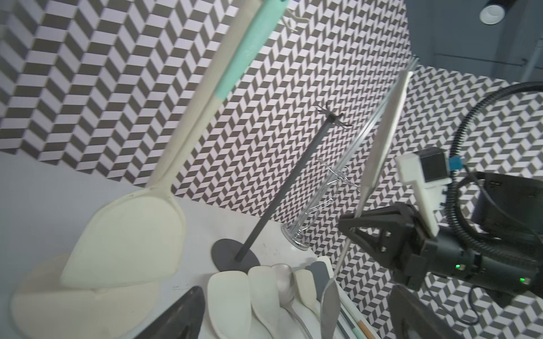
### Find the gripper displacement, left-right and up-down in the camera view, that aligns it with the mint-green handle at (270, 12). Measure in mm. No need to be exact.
16 left, then 140 up

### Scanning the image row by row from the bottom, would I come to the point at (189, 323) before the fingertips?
Yes.

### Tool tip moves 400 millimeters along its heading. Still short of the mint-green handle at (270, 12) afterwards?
No.

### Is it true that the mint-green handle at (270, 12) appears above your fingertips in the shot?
Yes.

